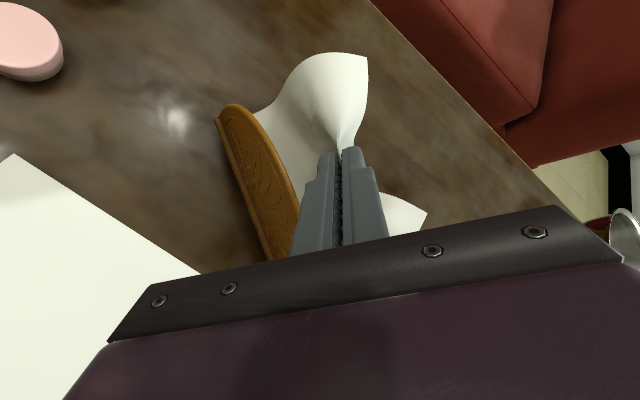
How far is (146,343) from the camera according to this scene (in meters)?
0.07

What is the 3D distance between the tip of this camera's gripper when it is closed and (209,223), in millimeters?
115

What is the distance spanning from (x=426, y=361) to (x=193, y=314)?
53mm

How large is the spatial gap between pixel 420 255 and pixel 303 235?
4.9cm

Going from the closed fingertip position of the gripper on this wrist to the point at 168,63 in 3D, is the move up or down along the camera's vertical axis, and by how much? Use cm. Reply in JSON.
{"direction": "up", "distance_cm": 8.8}

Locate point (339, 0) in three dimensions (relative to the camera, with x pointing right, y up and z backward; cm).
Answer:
(2.2, 22.8, -34.0)

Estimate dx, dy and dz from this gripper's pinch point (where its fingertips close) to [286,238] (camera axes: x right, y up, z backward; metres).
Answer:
(-0.038, -0.047, -0.023)

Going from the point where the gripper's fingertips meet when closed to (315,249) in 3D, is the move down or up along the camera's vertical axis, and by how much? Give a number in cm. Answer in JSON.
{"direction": "down", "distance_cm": 3.6}

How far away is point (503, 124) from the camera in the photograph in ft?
2.29

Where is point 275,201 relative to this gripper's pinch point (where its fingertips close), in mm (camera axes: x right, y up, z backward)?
(-45, -21, -18)

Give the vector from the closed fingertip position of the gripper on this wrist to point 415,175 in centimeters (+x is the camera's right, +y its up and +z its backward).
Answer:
(9.7, 0.9, -16.4)

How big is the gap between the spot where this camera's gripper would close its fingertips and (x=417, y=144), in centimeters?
20.9

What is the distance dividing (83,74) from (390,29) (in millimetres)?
329

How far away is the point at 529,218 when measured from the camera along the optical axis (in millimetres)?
66

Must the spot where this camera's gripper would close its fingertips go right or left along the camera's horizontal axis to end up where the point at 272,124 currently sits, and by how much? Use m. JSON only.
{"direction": "left", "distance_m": 0.054}

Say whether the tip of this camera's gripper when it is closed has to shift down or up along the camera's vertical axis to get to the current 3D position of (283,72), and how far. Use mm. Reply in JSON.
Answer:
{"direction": "up", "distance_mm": 102}

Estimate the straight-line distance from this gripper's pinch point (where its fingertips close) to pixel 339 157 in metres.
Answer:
0.009

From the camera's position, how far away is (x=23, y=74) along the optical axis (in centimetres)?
18.0

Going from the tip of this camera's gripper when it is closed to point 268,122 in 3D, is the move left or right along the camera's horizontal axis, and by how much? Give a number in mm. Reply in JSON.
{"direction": "left", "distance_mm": 57}

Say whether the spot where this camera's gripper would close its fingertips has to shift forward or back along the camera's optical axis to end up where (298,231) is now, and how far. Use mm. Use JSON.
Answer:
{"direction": "back", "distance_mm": 74}
